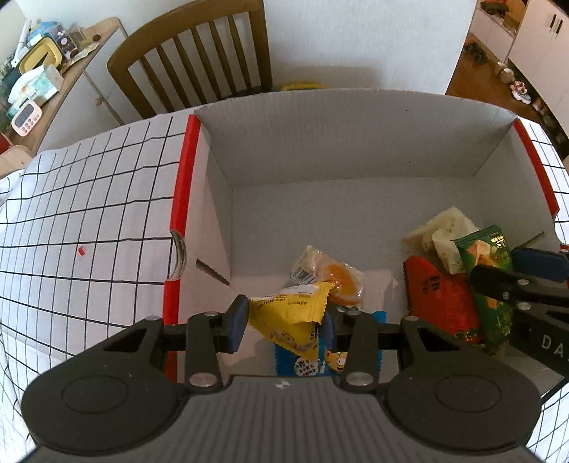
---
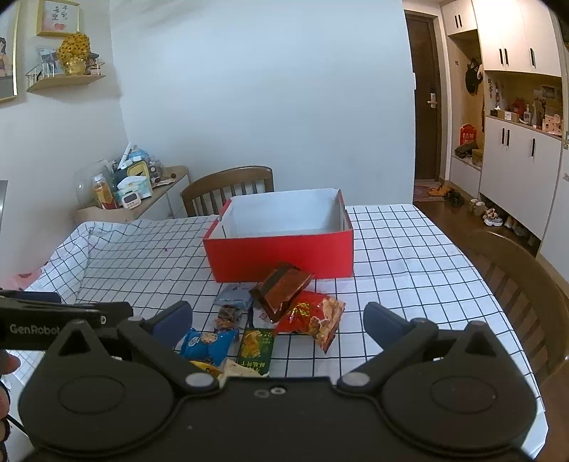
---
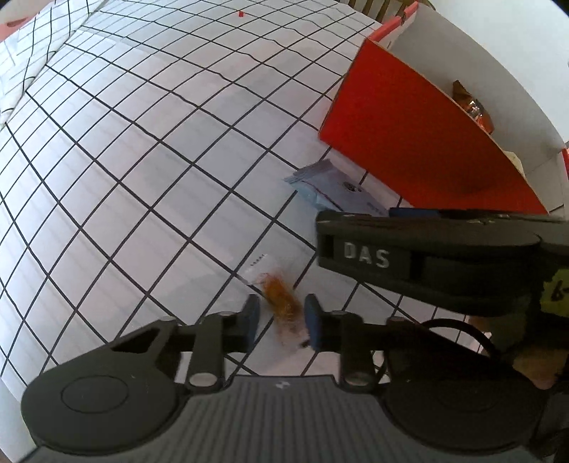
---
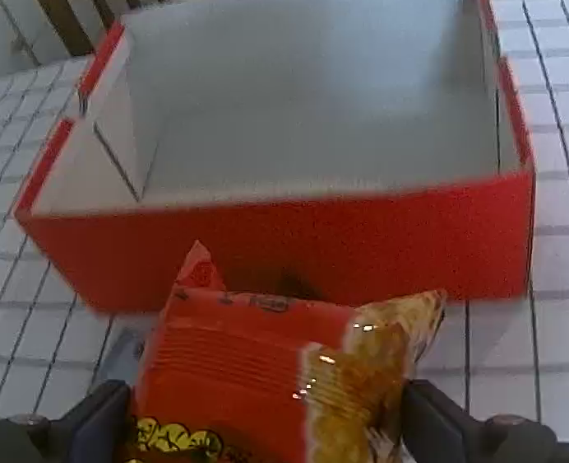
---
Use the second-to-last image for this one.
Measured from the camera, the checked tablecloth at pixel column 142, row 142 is 7.4 inches away.
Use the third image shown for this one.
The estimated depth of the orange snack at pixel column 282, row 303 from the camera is 6.7 inches.
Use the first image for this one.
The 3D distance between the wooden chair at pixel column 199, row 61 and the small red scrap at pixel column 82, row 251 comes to 26.0 inches.
